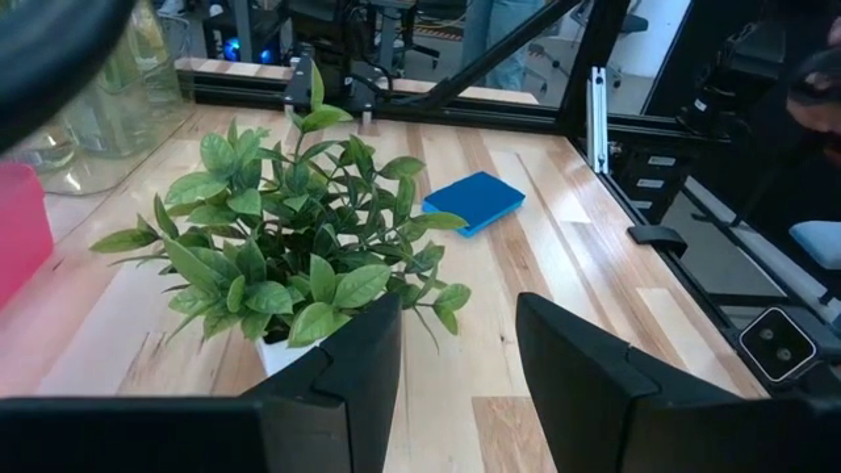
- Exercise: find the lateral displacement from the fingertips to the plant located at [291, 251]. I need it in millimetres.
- Estimate: 74 mm left.
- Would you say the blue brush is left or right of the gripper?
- Hmm, right.
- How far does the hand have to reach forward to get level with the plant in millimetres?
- 95 mm forward.
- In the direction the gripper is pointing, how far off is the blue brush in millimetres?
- About 348 mm, forward only.
